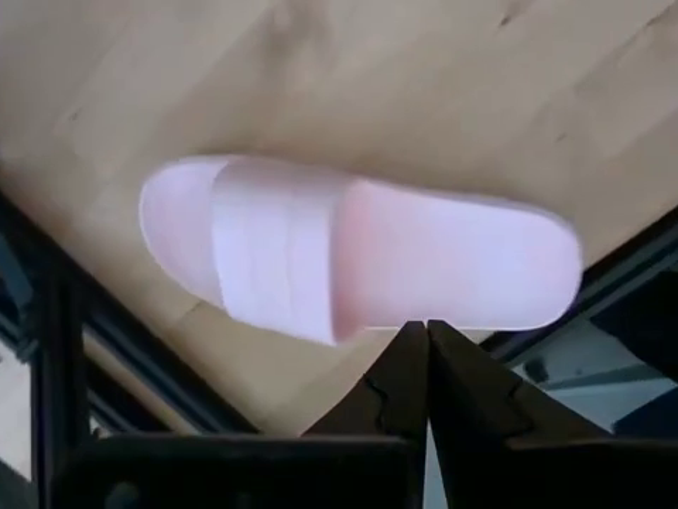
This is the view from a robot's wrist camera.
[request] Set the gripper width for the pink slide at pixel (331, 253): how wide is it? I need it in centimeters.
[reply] 9.2 centimeters.
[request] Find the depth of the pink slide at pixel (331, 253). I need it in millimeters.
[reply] 233 millimeters.
